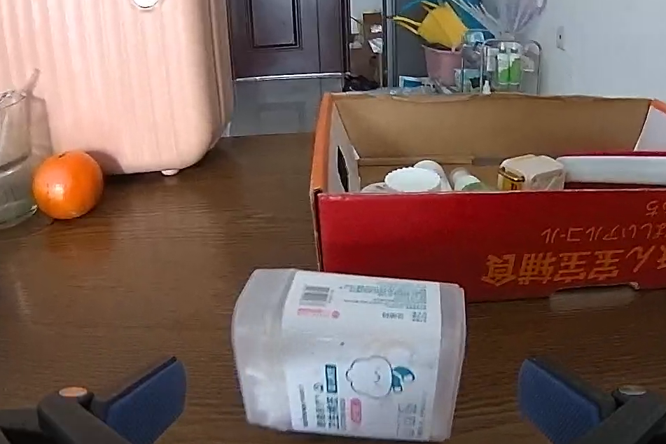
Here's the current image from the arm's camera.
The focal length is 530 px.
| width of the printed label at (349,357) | 5.3 cm. |
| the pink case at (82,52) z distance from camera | 40.6 cm. |
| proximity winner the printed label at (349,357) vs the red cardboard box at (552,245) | The printed label. |
